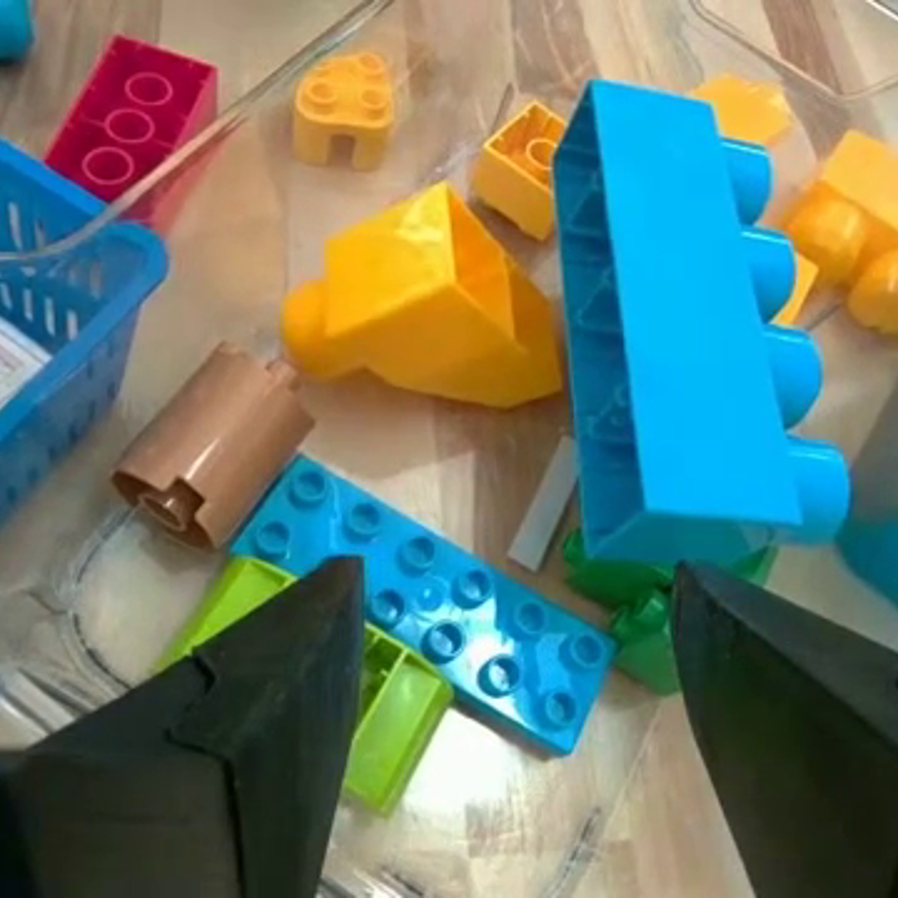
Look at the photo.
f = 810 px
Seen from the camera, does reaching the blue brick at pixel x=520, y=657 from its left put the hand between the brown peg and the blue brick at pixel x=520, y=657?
yes
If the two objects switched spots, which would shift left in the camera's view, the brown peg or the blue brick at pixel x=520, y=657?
the blue brick
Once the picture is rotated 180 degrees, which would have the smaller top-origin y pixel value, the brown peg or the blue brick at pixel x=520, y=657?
the blue brick
